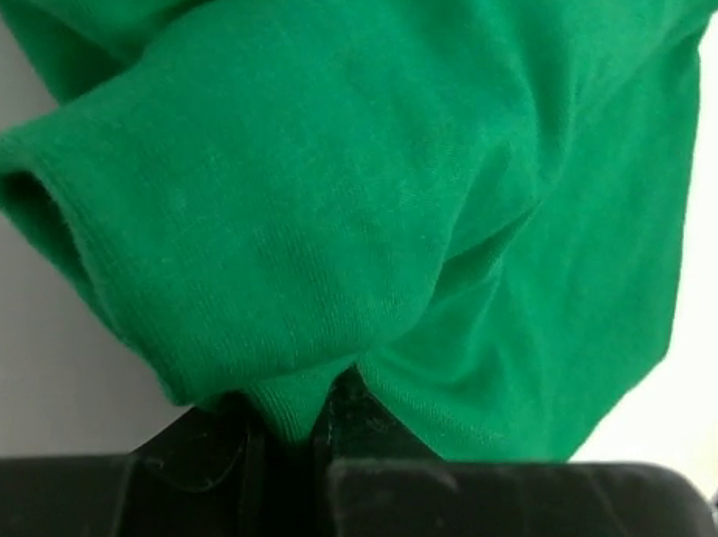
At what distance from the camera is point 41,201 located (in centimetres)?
8.3

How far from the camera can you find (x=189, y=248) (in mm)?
81

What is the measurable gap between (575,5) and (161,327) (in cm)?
11.4

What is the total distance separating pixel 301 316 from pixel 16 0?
66 millimetres

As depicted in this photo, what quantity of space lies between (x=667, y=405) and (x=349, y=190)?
34.1 cm

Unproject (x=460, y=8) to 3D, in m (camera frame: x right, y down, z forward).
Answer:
(0.019, -0.049, 0.116)

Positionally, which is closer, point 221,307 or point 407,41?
point 221,307

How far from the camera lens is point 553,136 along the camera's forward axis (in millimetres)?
137

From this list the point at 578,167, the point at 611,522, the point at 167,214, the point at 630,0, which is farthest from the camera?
the point at 578,167

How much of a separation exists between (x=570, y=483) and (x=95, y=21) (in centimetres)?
9.5

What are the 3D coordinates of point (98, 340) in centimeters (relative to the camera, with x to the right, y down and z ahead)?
(-5.3, 1.5, 12.2)

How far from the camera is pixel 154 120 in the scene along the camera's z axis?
8.2 cm

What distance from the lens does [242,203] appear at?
8.6 cm

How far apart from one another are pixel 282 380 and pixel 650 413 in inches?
12.65

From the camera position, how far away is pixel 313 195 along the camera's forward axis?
0.09 m

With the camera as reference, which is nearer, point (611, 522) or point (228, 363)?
point (611, 522)

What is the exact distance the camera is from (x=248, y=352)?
0.09m

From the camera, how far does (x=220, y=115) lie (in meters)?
0.09

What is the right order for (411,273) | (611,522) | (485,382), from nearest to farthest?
(611,522)
(411,273)
(485,382)

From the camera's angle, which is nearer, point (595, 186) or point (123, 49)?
point (123, 49)

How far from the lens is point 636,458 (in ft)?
1.18

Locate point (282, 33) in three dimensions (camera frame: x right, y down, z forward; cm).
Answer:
(-1.2, -3.7, 9.6)

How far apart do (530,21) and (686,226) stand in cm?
21.6
